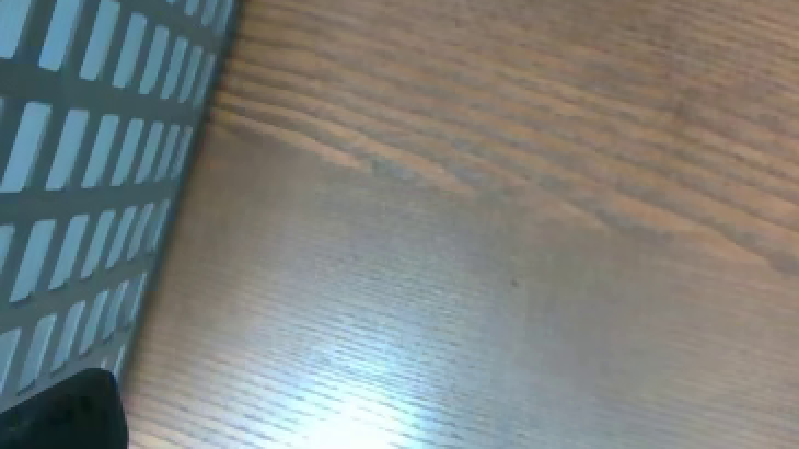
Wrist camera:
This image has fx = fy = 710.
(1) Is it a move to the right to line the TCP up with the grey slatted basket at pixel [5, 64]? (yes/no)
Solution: no
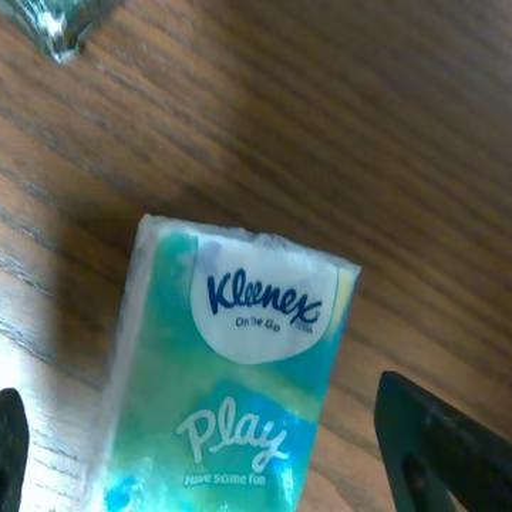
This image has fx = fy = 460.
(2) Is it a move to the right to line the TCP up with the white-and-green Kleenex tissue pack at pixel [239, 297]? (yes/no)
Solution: yes
